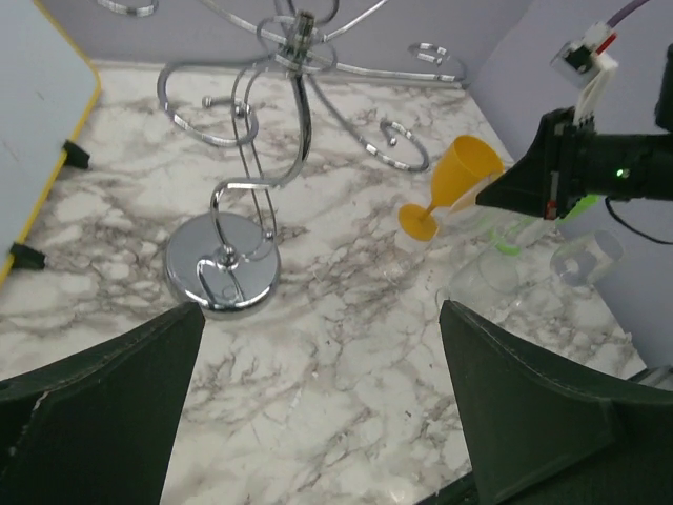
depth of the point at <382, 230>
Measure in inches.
Approximately 26.2 inches.
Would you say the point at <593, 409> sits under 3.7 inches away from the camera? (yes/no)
yes
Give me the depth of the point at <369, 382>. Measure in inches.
It's roughly 20.9 inches from the lens.
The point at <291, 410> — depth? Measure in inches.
It's about 18.7 inches away.
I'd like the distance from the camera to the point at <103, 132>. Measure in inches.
Close to 22.1 inches.
